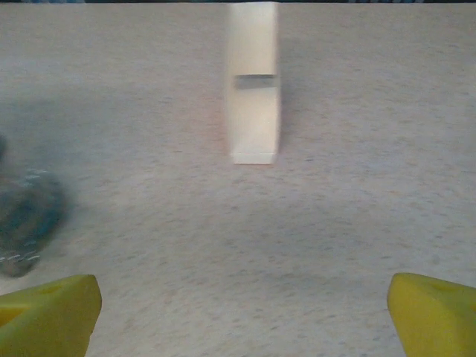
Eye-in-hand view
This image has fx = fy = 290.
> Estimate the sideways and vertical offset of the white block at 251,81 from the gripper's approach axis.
right 1.0 cm, up 3.5 cm
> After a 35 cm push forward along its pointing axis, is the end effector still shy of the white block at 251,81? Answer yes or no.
no
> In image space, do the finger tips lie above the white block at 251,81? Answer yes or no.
no
